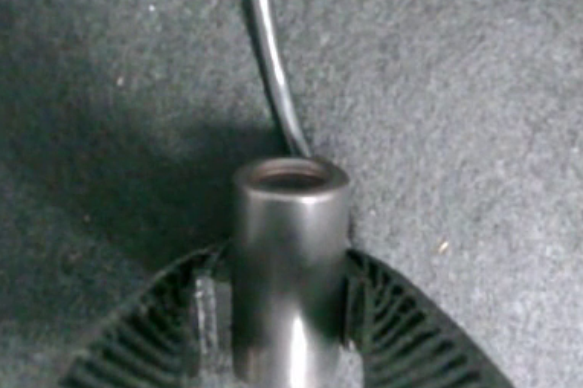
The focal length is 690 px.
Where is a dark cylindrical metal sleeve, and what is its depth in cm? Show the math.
Pixel: (290, 199)
Edge pixels: (232, 273), (342, 278)
Apparent size = √((342 - 232)² + (278 - 273)²) = 110 px
Actual size ≈ 1.7 cm
Depth = focal length · actual size / apparent size = 690 · 1.7 / 110 = 10.7 cm
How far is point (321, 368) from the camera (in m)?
0.112
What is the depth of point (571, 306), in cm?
13.3
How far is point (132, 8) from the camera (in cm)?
12.2
